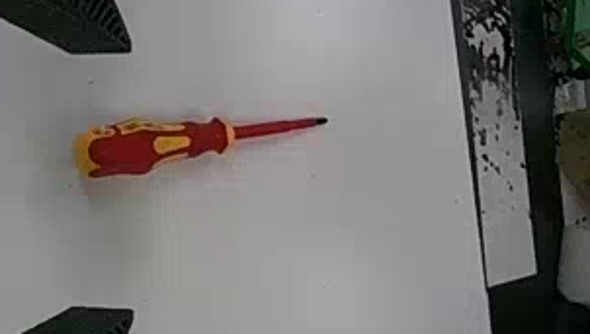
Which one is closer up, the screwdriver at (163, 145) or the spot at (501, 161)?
the screwdriver at (163, 145)
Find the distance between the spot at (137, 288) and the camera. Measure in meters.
about 0.266m
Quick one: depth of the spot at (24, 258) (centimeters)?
about 23.4cm
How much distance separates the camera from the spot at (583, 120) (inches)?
about 84.9in
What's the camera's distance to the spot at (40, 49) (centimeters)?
about 25.2cm
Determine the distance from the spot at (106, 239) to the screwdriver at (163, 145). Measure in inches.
about 2.7in
